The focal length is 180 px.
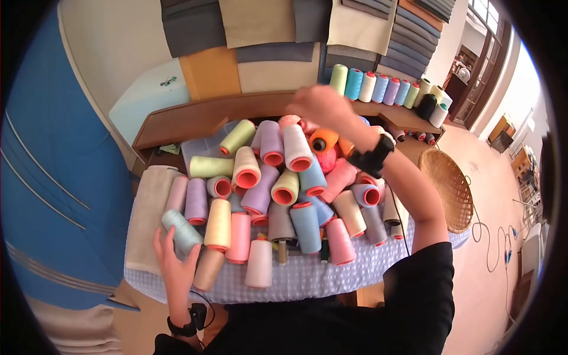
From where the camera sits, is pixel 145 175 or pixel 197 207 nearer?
pixel 197 207

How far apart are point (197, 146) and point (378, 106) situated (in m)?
0.626

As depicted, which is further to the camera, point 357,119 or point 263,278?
point 263,278

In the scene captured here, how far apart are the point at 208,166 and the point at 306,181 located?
0.227 m

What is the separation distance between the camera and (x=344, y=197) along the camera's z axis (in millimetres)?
402

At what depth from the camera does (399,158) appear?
216 millimetres

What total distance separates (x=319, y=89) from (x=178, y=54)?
0.485 metres

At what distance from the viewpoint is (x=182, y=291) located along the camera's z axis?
9.47 inches

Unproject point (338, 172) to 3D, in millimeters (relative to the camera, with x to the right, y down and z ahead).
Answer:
(137, -11, 387)

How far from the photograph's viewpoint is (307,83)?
564 millimetres

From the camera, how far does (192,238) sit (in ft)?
1.052

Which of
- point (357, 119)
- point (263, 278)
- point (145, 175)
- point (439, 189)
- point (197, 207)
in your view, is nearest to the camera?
point (357, 119)

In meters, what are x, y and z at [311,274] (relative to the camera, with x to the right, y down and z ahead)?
(0.079, 0.220, 0.366)

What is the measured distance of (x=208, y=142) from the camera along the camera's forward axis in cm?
51.7

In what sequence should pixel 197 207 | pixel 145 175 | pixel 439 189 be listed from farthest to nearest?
pixel 439 189 > pixel 145 175 > pixel 197 207

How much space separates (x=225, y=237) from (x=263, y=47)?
51.6cm

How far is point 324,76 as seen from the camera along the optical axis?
533 millimetres

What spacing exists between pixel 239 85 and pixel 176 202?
1.420ft

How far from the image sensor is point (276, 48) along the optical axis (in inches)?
17.38

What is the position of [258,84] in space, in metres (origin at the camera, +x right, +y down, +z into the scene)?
(-0.062, -0.322, 0.574)

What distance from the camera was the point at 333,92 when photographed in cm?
25.7

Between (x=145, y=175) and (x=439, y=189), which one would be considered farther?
(x=439, y=189)

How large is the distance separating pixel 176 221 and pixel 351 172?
1.307ft
